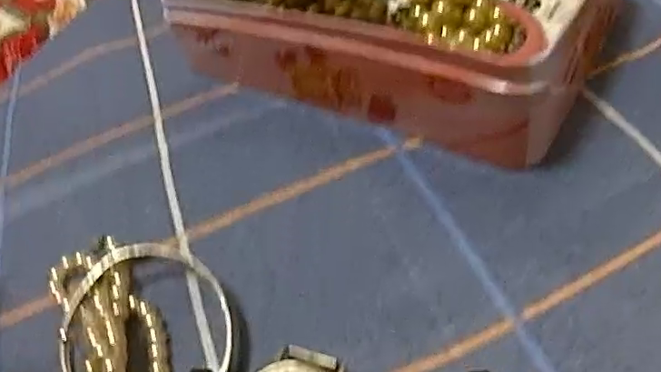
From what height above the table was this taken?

149 mm

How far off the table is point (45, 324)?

0 mm

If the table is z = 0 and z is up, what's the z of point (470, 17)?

21 mm

